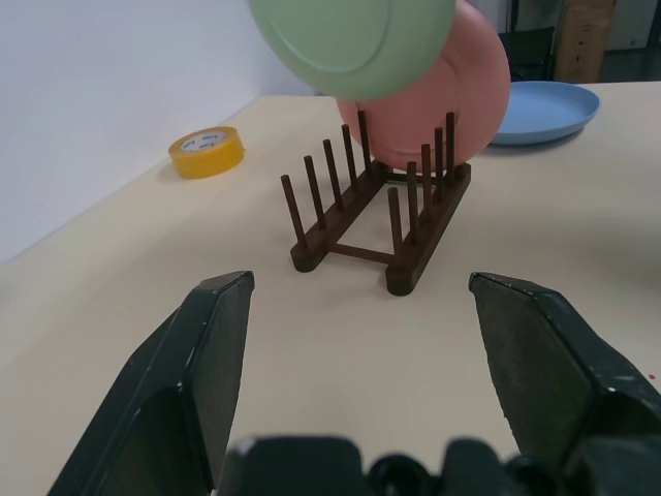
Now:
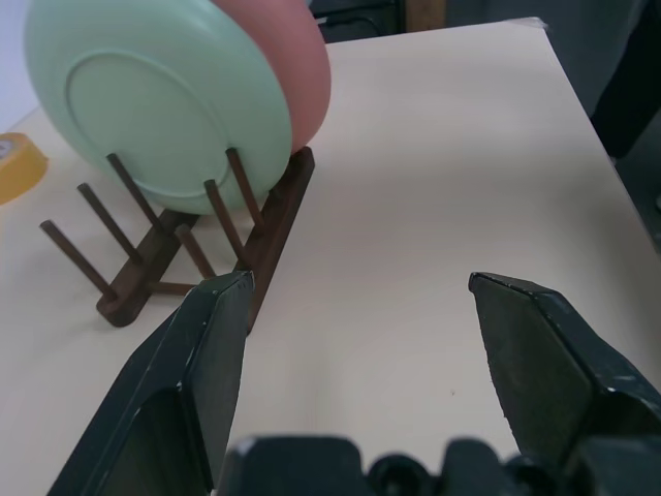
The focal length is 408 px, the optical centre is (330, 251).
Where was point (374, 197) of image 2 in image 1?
[526, 211]
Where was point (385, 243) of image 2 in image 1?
[535, 247]
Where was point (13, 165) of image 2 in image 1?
[225, 149]
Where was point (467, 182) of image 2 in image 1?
[620, 210]
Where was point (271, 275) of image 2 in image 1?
[430, 254]
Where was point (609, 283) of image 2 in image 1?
out of view
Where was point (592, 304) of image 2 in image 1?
out of view
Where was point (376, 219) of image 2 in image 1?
[527, 228]
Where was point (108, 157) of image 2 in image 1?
[324, 141]
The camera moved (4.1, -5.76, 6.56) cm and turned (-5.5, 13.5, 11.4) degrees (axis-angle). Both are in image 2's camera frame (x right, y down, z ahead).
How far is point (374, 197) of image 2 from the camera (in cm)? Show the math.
In image 1: (526, 211)
Lens distortion: small
Corrected for the turn = (526, 211) rotated by (5.5, -13.5, -11.4) degrees = (406, 149)
Shift in y = 149 − 197 = -48 px
Pixels from centre = 149 − 251 = -102 px
Depth = (focal length × move down − pixels from centre × move ahead) ÷ shift = (408 × (-5.76) − (-102) × 6.56) ÷ (-48) = (-2350.08 − (-669.12)) ÷ (-48) = -1680.96 ÷ (-48) = 35.0 cm
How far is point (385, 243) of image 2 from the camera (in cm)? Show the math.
In image 1: (535, 247)
Lens distortion: small
Corrected for the turn = (535, 247) rotated by (5.5, -13.5, -11.4) degrees = (419, 181)
Shift in y = 181 − 243 = -62 px
Pixels from centre = 181 − 251 = -70 px
Depth = (focal length × move down − pixels from centre × move ahead) ÷ shift = (408 × (-5.76) − (-70) × 6.56) ÷ (-62) = (-2350.08 − (-459.2)) ÷ (-62) = -1890.88 ÷ (-62) = 30.5 cm
